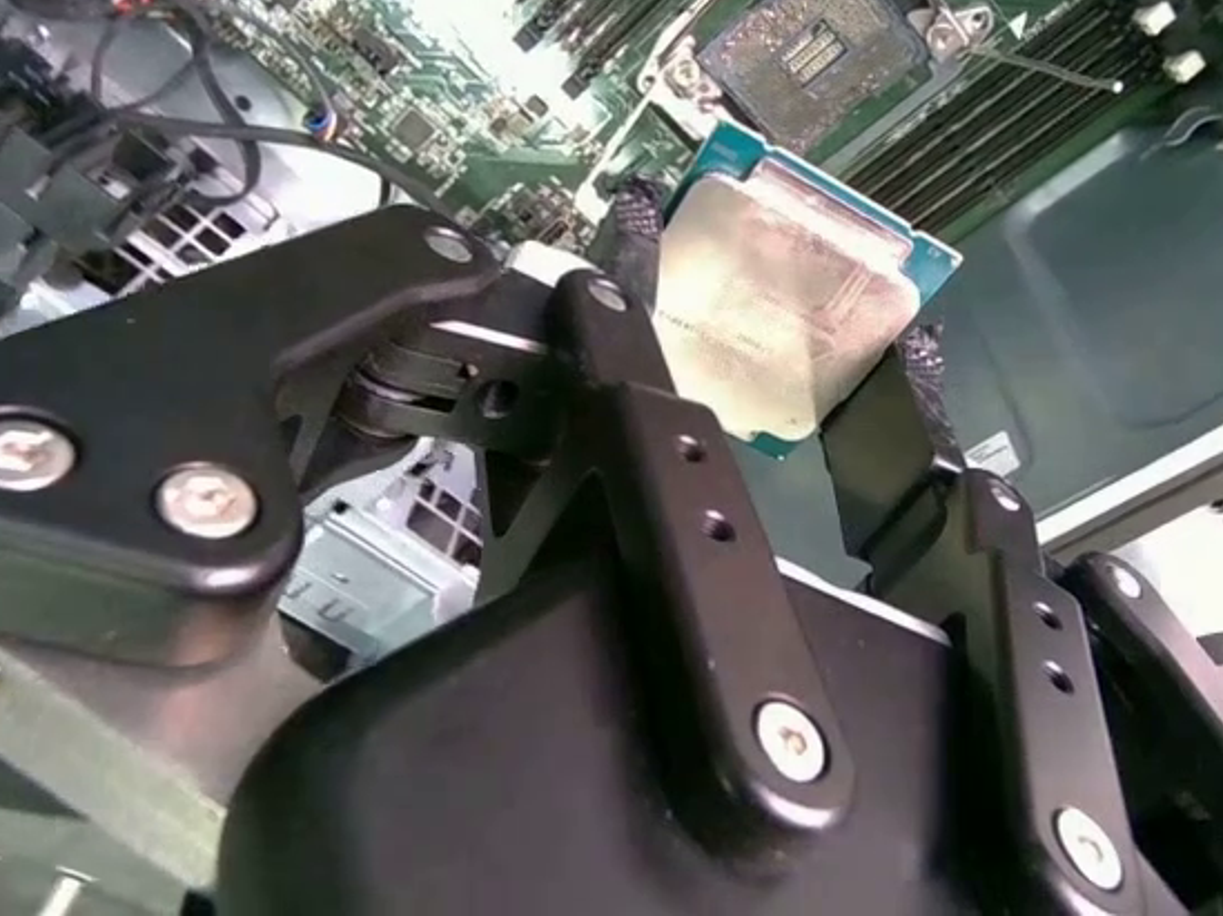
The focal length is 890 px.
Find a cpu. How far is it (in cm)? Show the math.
Position in the image: (787, 304)
Edges: (662, 229), (874, 362)
Span in pixels = sqrt((874 - 662)**2 + (362 - 229)**2) = 250 px
Real span ~ 4.2 cm
Distance from the camera = focal length * real span / span in pixels = 890 * 4.2 / 250 = 15.0 cm
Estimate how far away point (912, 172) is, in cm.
31.2
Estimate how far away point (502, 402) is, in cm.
10.7
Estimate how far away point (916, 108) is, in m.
0.302
